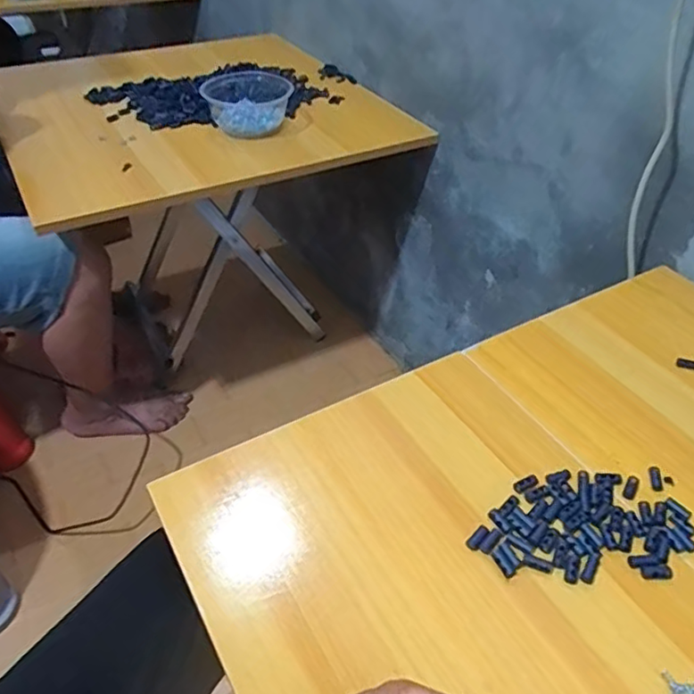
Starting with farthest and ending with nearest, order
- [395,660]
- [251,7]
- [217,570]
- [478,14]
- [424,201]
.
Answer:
[251,7], [424,201], [478,14], [217,570], [395,660]

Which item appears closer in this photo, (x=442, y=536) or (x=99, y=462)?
(x=442, y=536)

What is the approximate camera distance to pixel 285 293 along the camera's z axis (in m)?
1.21

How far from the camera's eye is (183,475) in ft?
1.46

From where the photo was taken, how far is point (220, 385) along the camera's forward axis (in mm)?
1185

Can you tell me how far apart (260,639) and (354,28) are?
1032 mm

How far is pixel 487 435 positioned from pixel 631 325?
22.7 cm

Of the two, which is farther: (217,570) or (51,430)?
(51,430)

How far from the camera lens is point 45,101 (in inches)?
38.64

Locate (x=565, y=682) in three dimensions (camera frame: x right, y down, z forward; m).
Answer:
(0.128, 0.198, 0.349)

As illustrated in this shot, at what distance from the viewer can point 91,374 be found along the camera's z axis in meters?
1.01

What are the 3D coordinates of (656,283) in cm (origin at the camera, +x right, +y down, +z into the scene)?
(34.2, -7.1, 65.6)

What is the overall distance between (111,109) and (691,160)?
2.731ft

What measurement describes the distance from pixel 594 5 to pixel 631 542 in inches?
22.54

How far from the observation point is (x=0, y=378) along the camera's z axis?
1.00 meters

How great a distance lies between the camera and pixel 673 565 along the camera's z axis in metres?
0.40

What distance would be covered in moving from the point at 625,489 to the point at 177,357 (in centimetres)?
86.9

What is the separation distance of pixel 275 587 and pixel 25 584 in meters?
0.69

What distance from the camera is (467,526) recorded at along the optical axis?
16.37 inches

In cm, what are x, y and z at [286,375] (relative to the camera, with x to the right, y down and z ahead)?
(-12.4, 6.0, 122.1)

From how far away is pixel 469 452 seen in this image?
0.46m

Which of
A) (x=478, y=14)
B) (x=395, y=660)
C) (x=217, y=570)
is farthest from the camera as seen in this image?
(x=478, y=14)
